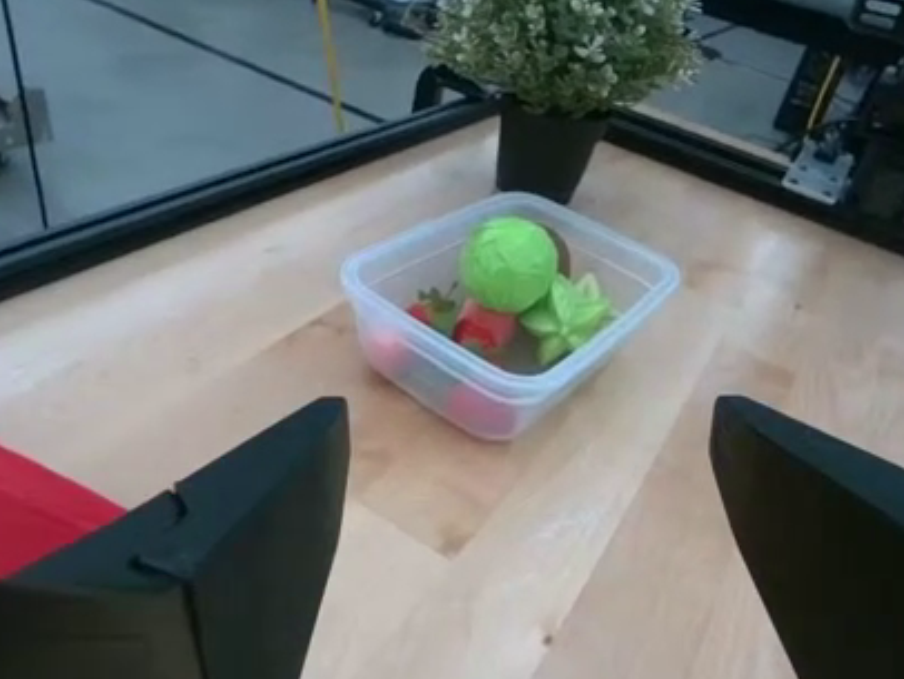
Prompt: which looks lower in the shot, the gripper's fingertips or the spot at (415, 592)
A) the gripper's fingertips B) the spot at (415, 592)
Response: B)

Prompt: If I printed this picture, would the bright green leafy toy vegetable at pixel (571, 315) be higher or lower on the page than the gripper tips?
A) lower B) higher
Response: B)

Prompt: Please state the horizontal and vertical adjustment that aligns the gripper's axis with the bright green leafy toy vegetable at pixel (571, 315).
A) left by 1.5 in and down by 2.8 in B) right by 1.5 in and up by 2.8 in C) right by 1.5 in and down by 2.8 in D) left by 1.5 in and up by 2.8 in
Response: C)

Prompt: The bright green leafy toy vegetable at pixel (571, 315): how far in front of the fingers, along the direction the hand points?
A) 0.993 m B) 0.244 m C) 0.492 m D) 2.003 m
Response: B)

